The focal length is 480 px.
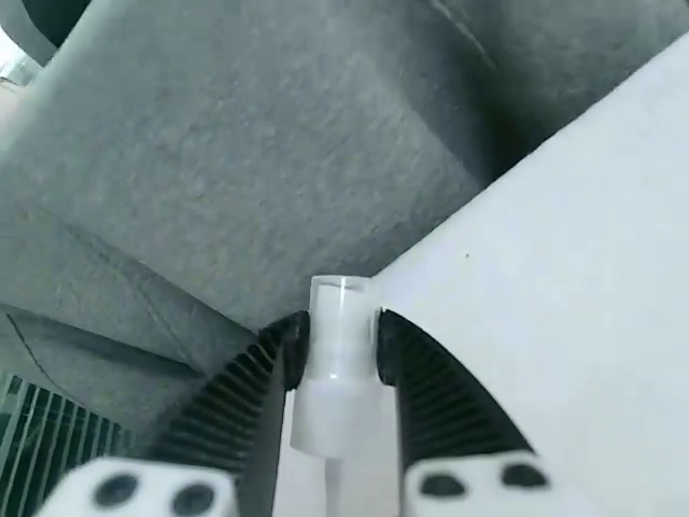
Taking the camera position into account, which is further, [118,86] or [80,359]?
[80,359]

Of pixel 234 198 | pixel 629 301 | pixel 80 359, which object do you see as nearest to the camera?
pixel 629 301

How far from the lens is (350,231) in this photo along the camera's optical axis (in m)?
0.314

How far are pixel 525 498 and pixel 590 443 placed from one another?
0.141m

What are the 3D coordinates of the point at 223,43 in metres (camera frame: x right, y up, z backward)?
(-0.062, 0.103, -0.233)

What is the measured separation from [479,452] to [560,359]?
148 millimetres

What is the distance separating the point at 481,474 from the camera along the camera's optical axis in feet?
0.243

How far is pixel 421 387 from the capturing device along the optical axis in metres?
0.104

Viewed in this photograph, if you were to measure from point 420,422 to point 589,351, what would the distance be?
5.58 inches

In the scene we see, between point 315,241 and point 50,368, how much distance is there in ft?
0.925

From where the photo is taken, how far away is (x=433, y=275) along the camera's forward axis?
0.282 metres

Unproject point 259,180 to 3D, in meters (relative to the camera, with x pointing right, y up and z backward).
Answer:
(-0.054, 0.045, -0.282)

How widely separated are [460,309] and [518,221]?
0.186ft

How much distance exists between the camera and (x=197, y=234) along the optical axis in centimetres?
29.7

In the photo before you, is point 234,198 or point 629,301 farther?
point 234,198

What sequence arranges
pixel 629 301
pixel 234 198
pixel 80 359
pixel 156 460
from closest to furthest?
pixel 156 460, pixel 629 301, pixel 234 198, pixel 80 359

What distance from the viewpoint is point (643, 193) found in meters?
0.221

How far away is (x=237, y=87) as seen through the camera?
247mm

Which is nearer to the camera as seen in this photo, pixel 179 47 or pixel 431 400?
pixel 431 400

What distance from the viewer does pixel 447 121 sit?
0.295 m

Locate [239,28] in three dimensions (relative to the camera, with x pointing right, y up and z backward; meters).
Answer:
(-0.053, 0.108, -0.229)

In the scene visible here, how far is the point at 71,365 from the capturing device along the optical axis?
0.421 meters

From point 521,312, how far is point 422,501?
0.587ft
